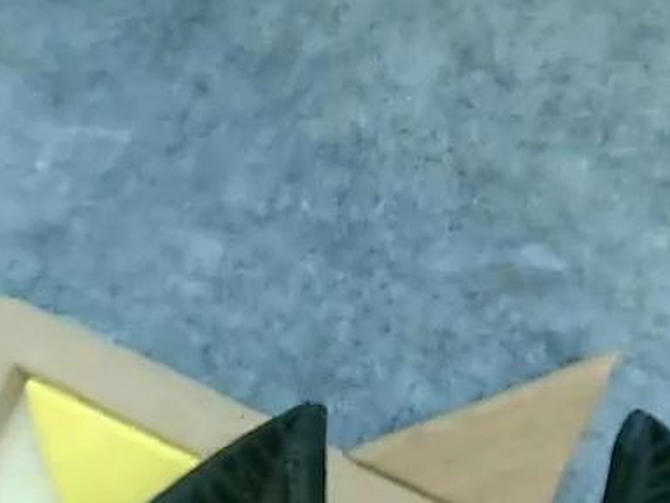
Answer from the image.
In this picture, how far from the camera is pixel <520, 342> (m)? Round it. 0.14
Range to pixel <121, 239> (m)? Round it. 0.15
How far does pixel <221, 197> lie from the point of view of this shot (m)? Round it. 0.15
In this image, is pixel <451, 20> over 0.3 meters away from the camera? no
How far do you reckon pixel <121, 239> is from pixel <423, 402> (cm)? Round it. 7
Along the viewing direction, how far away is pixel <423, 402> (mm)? 142
